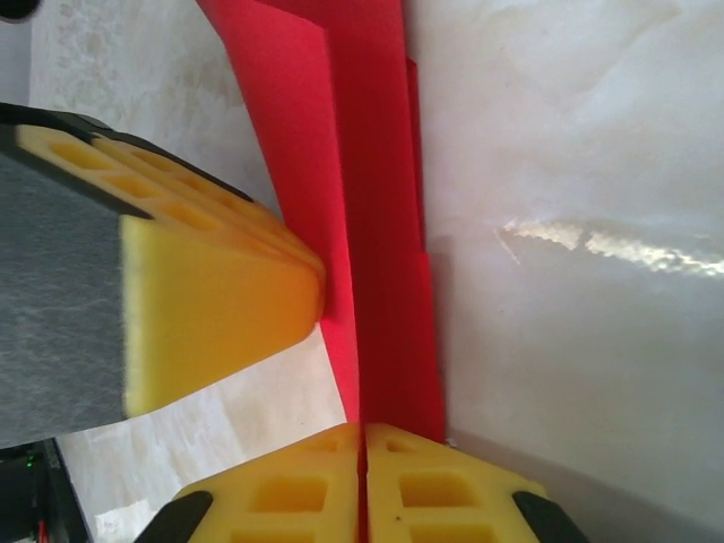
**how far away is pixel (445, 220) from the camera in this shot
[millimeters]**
Around 86 mm

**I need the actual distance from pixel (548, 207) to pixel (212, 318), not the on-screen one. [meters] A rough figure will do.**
Around 0.06 m

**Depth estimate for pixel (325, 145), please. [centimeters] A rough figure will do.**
Around 10 cm

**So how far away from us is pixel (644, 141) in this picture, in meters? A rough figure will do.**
Around 0.06 m

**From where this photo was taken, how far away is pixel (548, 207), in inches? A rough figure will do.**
Around 3 in

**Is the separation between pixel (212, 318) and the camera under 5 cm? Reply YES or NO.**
NO

